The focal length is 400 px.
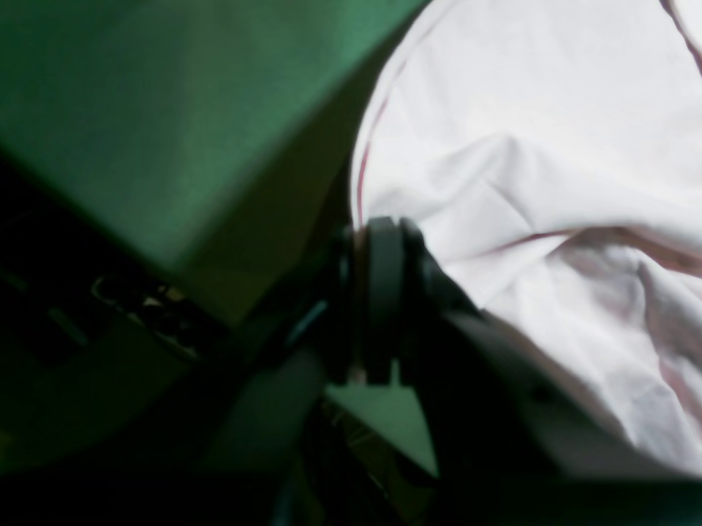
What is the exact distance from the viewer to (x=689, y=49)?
26.1cm

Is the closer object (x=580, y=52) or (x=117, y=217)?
(x=117, y=217)

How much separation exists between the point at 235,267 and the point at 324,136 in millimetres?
72

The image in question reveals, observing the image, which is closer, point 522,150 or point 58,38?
point 58,38

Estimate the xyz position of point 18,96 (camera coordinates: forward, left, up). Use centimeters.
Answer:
(14.5, 11.8, 5.9)

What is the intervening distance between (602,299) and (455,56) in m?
0.175

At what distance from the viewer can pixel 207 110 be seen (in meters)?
0.167

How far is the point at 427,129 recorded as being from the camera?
0.638 feet

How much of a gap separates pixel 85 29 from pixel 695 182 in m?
0.367

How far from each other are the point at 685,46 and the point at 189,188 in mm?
327

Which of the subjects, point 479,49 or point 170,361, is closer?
point 479,49

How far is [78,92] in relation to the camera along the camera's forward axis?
0.496 ft

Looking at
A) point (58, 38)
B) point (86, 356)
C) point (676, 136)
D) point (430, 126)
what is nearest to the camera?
point (58, 38)

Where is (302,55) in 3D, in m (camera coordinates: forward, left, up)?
(0.180, 0.022, 0.093)

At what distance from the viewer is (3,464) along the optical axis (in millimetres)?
771

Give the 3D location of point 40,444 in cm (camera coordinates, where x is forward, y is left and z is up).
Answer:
(79.2, 60.8, -35.7)

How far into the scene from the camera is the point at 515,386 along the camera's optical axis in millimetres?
61

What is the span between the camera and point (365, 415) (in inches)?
8.06

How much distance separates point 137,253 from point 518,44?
21.6 centimetres

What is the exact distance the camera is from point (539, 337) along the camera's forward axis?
22.8cm

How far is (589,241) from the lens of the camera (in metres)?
0.237

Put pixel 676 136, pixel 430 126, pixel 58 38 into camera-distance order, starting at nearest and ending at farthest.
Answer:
pixel 58 38 < pixel 430 126 < pixel 676 136
